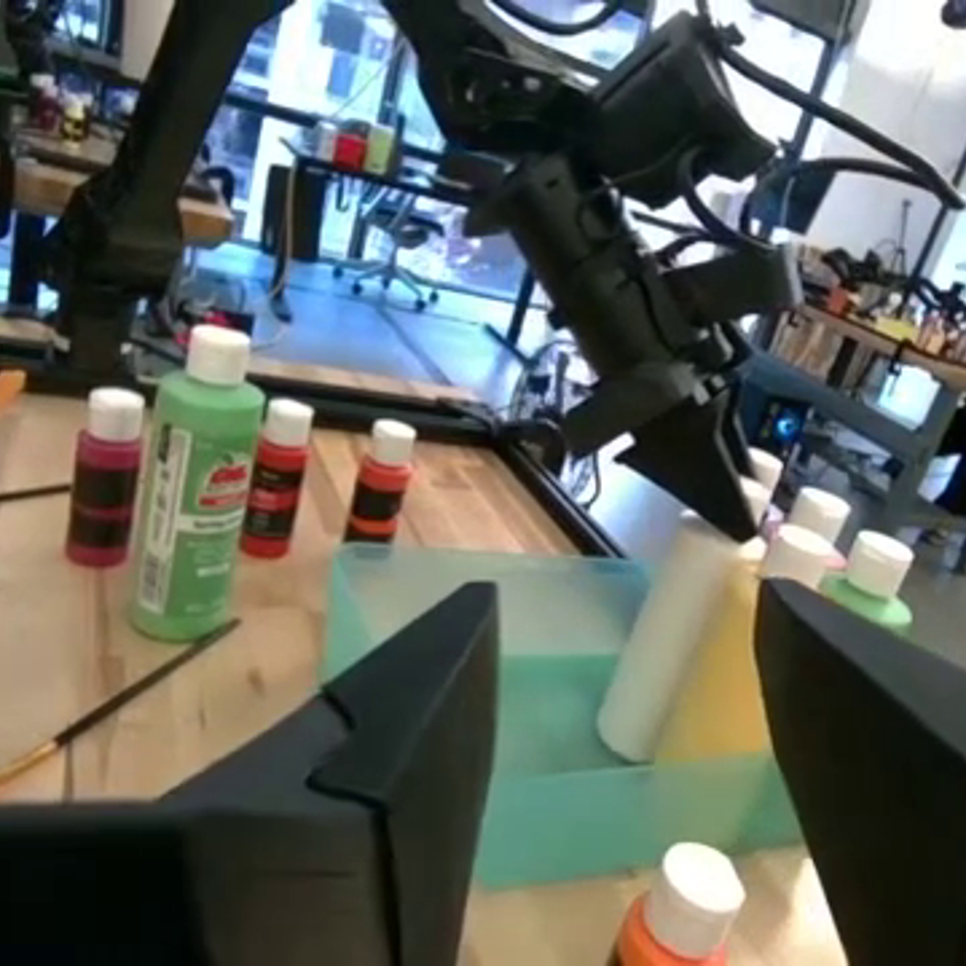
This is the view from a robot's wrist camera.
[INFO] the white cap at (696, 894) left-right relation to gripper: right
[INFO] the white cap at (696, 894) offset from the fingertips along pointing direction: 4 inches
[INFO] Vertical direction from the gripper's centerline to the white cap at (696, 894) in wrist view: down
